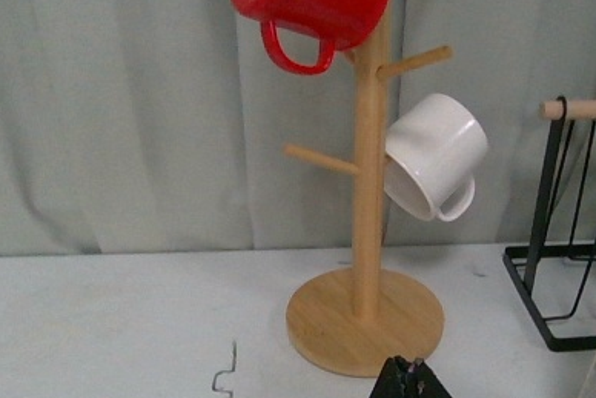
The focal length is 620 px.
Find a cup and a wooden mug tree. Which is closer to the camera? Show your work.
Cup: at (435, 143), depth ≈ 41.8 cm
Wooden mug tree: at (360, 315), depth ≈ 47.9 cm
Comparison: 41.8 < 47.9
Closer: cup
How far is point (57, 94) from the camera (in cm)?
45.6
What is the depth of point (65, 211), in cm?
54.5
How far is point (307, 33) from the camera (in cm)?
33.5
